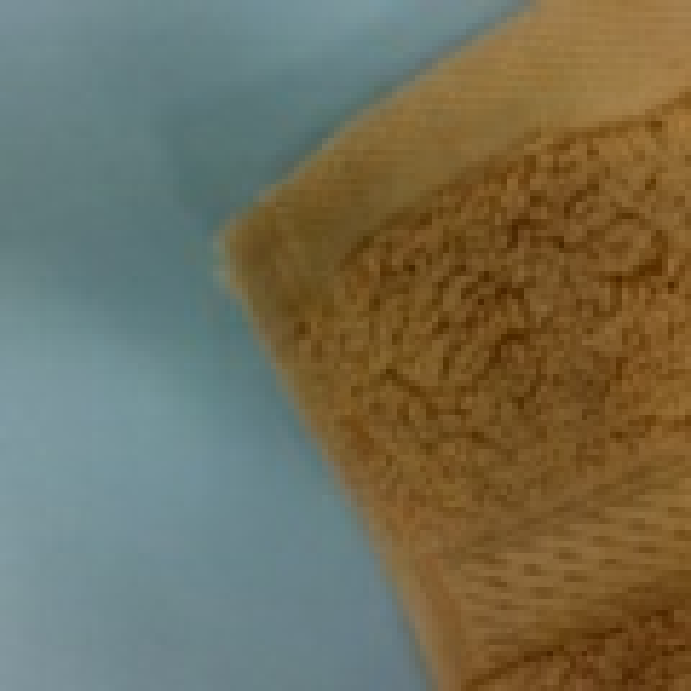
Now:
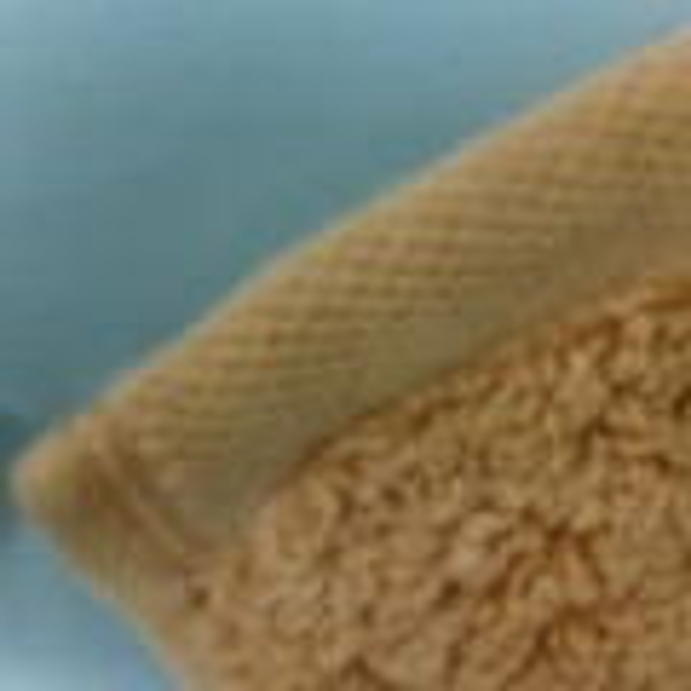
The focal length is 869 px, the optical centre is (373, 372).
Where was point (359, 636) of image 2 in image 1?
[393, 351]
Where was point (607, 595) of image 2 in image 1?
[533, 324]
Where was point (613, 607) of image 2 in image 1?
[536, 331]
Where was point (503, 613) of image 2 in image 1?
[474, 336]
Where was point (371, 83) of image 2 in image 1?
[391, 27]
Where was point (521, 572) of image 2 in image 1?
[483, 311]
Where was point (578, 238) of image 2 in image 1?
[508, 109]
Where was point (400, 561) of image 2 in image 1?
[415, 305]
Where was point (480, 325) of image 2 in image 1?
[457, 160]
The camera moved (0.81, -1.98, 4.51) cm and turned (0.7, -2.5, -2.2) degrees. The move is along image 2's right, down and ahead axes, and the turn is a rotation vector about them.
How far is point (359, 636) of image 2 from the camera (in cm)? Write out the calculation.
In image 1: (393, 351)
Lens distortion: small
With the camera's turn undone = (393, 351) rotated by (-0.7, 2.5, 2.2) degrees = (432, 363)
Parallax in y = 363 - 636 = -273 px
Pixels from centre = 363 - 372 = -9 px
Depth = (focal length * move down - pixels from centre * move ahead) / parallax = (869 * (-1.98) - (-9) * 4.51) / (-273) = (-1720.62 - (-40.59)) / (-273) = -1680.03 / (-273) = 6.2 cm
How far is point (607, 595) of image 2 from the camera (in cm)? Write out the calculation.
In image 1: (533, 324)
Lens distortion: small
With the camera's turn undone = (533, 324) rotated by (-0.7, 2.5, 2.2) degrees = (574, 341)
Parallax in y = 341 - 595 = -254 px
Pixels from centre = 341 - 372 = -31 px
Depth = (focal length * move down - pixels from centre * move ahead) / parallax = (869 * (-1.98) - (-31) * 4.51) / (-254) = (-1720.62 - (-139.81)) / (-254) = -1580.81 / (-254) = 6.2 cm
